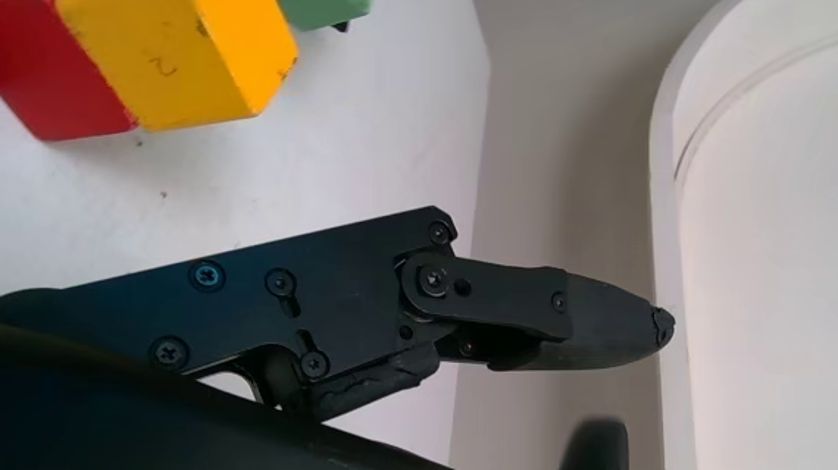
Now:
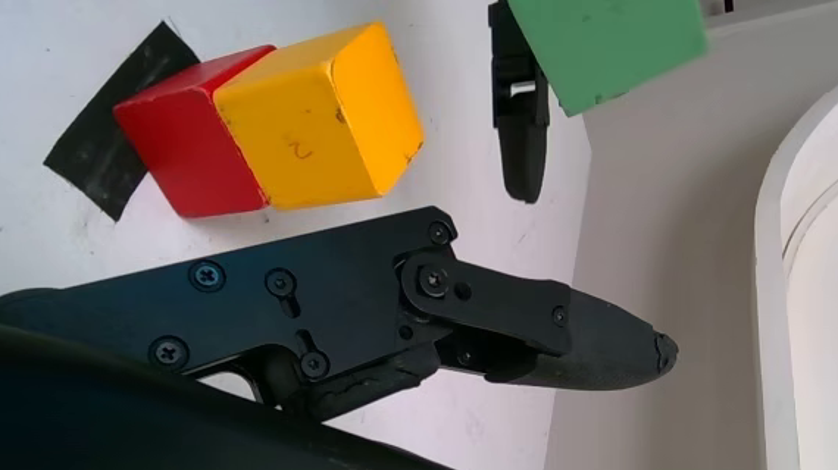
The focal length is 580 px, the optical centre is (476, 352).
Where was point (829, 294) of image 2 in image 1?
[717, 206]
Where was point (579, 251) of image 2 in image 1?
[482, 169]
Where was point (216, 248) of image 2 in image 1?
[87, 174]
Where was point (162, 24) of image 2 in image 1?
out of view
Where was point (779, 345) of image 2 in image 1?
[669, 256]
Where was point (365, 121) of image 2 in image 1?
[231, 35]
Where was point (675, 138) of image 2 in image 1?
[574, 51]
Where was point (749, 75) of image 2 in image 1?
out of view
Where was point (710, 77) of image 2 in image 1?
out of view
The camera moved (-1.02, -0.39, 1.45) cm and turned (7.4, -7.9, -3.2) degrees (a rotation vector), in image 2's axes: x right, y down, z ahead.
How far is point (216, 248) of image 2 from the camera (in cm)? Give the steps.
In image 1: (87, 174)
Lens distortion: small
Without the rotation = (87, 174) rotated by (-7.4, 7.9, 3.2) degrees = (211, 246)
Shift in x = 211 - 216 = -5 px, too small to triangulate
Estimated depth ≈ 25.1 cm
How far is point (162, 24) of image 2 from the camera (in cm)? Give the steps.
In image 1: out of view, so can't triangulate
Estimated depth ≈ 22.1 cm
